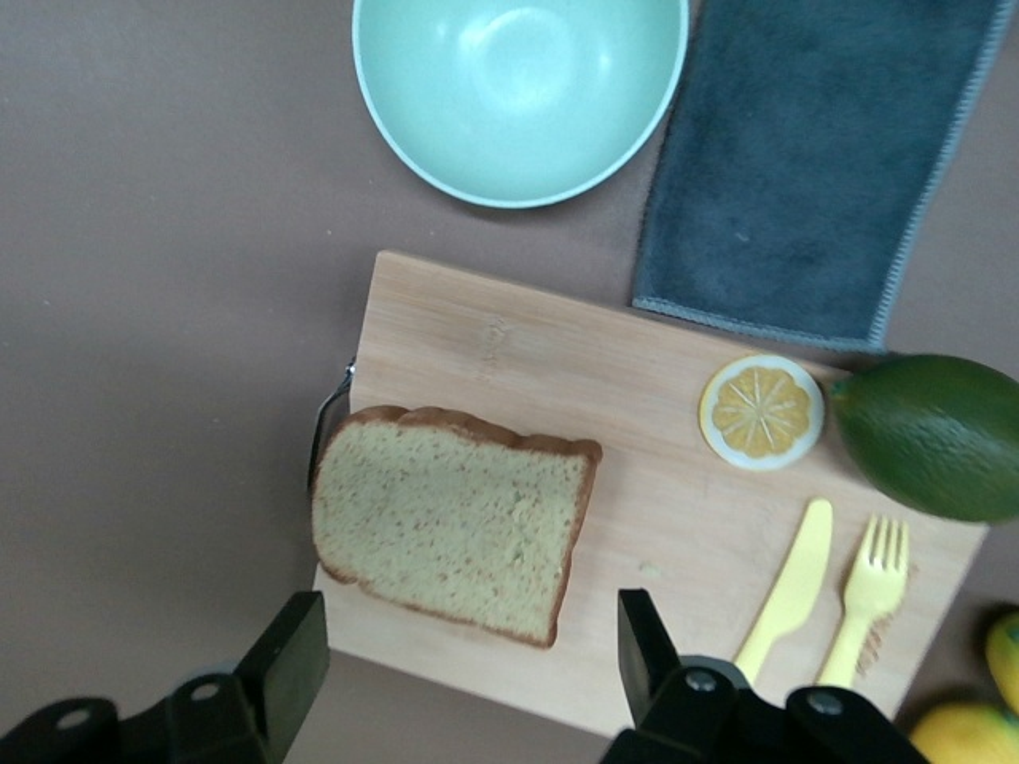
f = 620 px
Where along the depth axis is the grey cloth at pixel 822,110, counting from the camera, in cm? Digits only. 27.6
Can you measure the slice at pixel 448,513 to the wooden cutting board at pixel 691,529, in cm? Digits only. 12.8
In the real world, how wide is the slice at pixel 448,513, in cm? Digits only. 14.0
